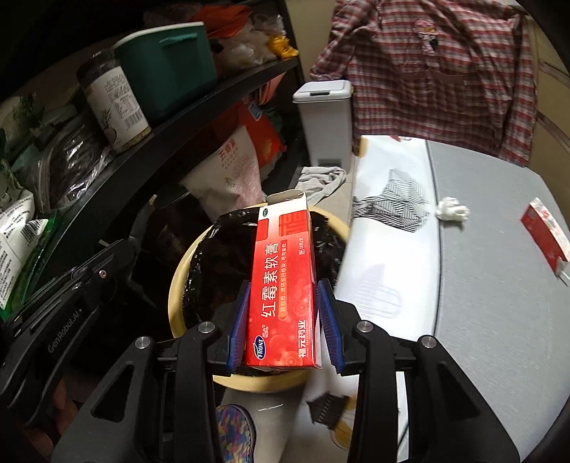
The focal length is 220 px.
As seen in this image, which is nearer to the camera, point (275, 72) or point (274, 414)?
point (274, 414)

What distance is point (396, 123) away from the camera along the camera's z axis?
0.790 m

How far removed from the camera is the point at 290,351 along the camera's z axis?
0.286 feet

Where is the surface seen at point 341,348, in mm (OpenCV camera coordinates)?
(20, 40, 68)

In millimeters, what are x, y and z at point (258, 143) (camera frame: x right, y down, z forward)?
(-82, -272, 619)

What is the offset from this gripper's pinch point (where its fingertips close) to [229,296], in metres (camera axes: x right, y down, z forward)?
(-0.107, 0.083, 0.268)

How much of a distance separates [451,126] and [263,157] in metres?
0.774

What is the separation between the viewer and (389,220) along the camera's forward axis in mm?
248

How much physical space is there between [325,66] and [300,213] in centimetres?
85.9

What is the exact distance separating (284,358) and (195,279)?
26.8 centimetres

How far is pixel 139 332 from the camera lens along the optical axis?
33.3cm

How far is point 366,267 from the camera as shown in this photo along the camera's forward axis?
0.221 meters

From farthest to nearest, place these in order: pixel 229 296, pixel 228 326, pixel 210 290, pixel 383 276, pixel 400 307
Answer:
pixel 229 296 → pixel 210 290 → pixel 383 276 → pixel 400 307 → pixel 228 326

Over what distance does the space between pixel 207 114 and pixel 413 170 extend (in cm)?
35.3

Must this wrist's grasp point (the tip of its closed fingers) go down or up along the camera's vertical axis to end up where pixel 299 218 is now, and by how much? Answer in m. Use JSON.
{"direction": "up", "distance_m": 0.046}

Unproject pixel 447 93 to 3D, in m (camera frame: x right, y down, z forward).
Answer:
(0.612, -0.528, 0.521)

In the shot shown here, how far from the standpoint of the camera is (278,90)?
77.4cm

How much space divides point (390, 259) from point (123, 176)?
1.036 feet

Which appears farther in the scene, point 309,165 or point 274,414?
point 309,165

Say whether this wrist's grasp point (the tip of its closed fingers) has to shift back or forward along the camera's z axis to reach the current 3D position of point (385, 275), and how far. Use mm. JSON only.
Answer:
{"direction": "forward", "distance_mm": 81}

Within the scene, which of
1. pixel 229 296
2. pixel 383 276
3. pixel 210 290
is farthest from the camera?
pixel 229 296

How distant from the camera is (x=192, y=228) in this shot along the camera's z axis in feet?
1.583

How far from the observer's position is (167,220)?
1.379 ft

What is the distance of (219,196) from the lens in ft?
1.486

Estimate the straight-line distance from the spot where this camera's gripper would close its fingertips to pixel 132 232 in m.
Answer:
0.125

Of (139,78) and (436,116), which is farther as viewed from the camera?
(436,116)

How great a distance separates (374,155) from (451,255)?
0.691 ft
